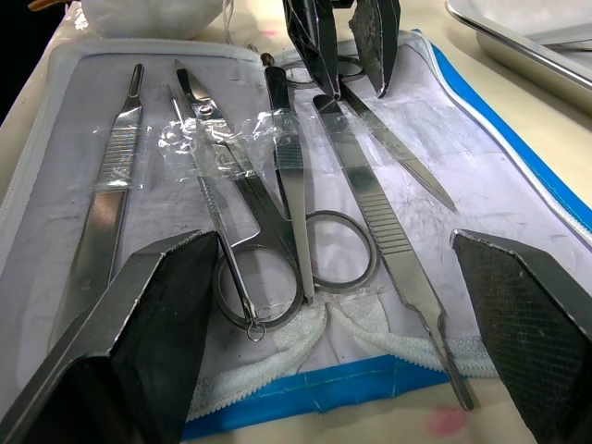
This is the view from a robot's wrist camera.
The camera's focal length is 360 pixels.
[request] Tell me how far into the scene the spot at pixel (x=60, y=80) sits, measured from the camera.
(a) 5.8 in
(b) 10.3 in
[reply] (a)
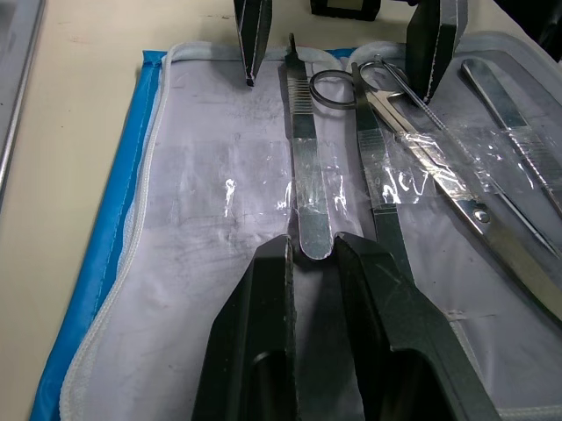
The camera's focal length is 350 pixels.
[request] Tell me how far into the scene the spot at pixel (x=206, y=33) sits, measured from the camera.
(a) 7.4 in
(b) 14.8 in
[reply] (a)
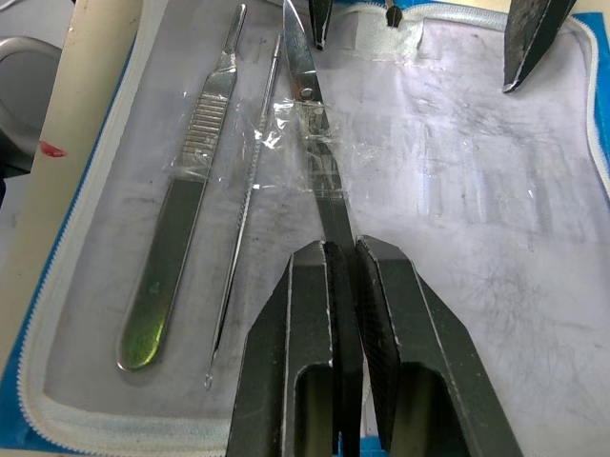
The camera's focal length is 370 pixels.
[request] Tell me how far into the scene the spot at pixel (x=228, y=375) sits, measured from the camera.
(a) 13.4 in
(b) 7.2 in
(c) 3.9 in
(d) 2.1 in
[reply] (c)
